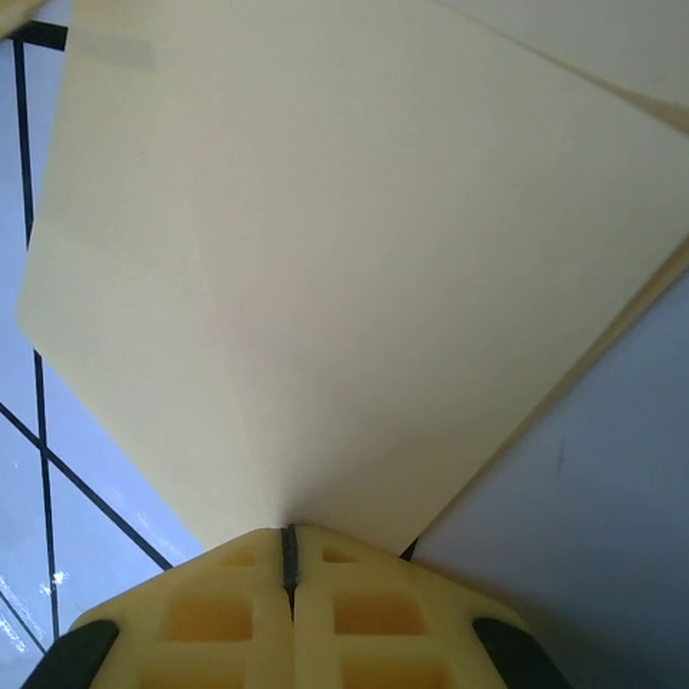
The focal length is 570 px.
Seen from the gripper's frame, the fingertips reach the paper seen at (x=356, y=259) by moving 0.7 cm right, 5.1 cm up and 0.1 cm back.
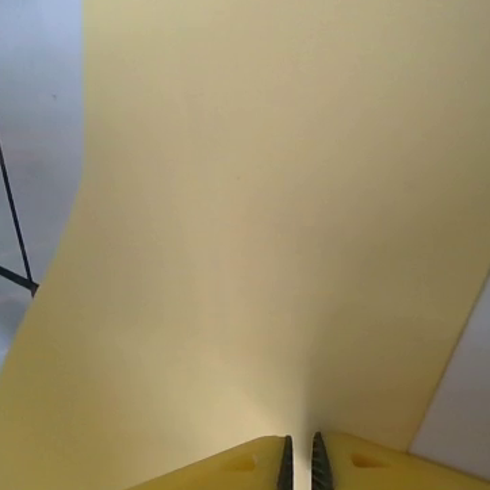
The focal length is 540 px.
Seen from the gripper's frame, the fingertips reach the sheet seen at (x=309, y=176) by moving 0.0 cm right, 4.9 cm up and 0.7 cm forward.
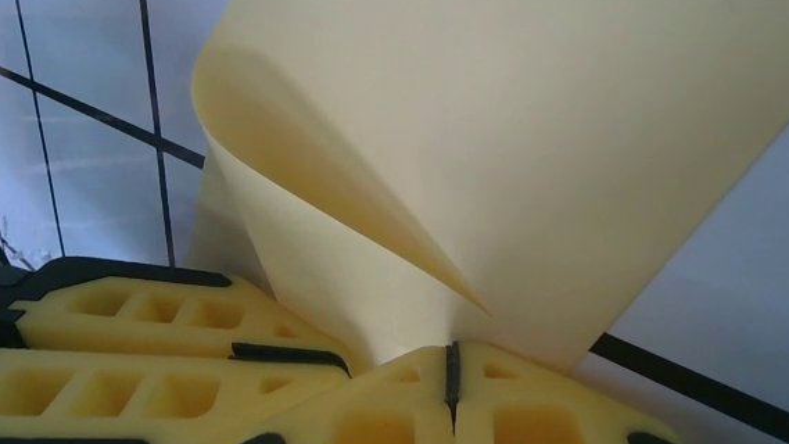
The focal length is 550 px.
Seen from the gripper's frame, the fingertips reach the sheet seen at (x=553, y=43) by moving 1.3 cm right, 5.5 cm up and 0.4 cm forward.
